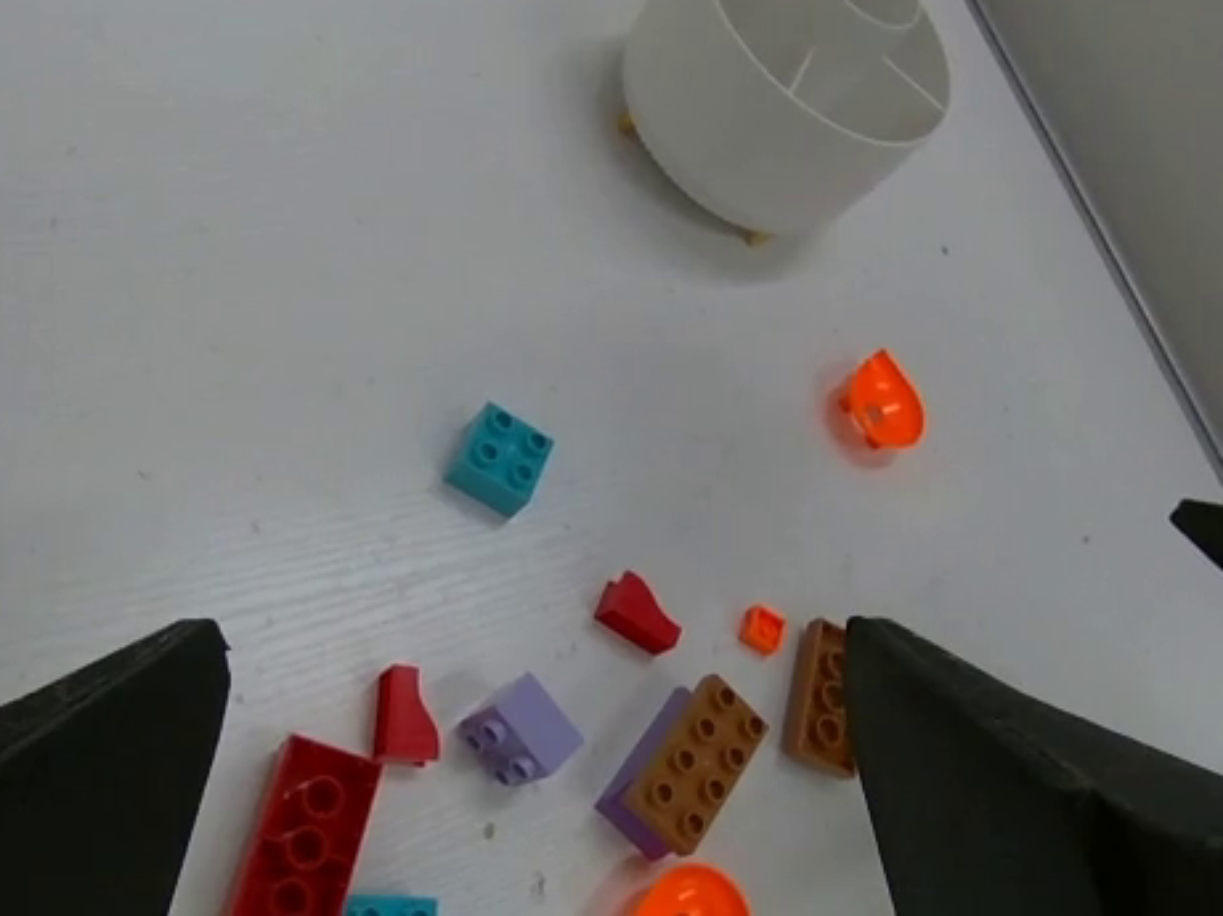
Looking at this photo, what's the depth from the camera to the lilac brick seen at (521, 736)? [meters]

0.355

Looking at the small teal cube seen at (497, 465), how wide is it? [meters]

0.033

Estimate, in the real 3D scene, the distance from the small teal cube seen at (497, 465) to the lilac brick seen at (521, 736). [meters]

0.107

